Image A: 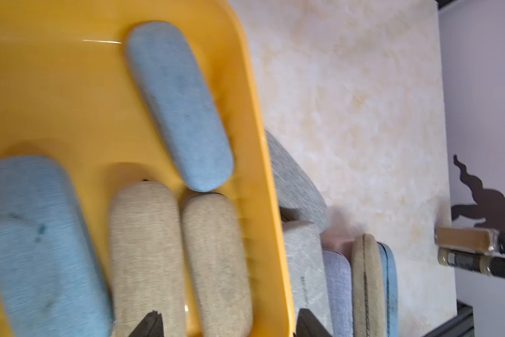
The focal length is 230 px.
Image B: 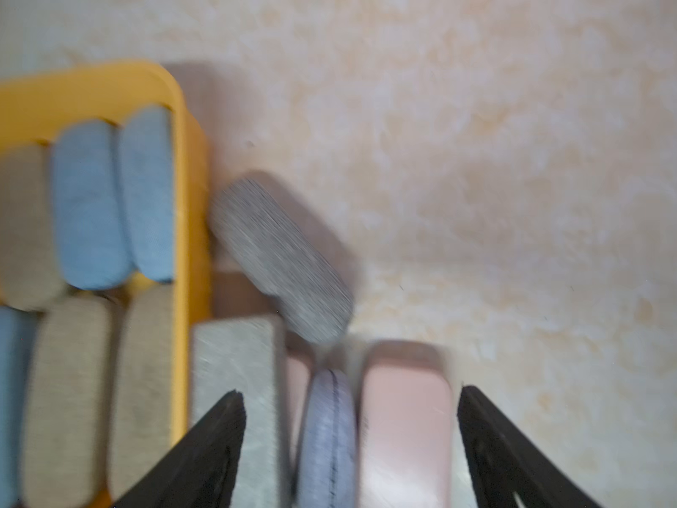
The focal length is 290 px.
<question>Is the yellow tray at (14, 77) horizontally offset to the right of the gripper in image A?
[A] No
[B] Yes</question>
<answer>[A] No</answer>
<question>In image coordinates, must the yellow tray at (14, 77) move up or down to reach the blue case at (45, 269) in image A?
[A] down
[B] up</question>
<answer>[A] down</answer>
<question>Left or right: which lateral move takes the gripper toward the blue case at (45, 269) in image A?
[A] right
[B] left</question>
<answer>[B] left</answer>
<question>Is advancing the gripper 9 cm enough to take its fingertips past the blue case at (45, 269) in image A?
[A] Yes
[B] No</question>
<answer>[A] Yes</answer>
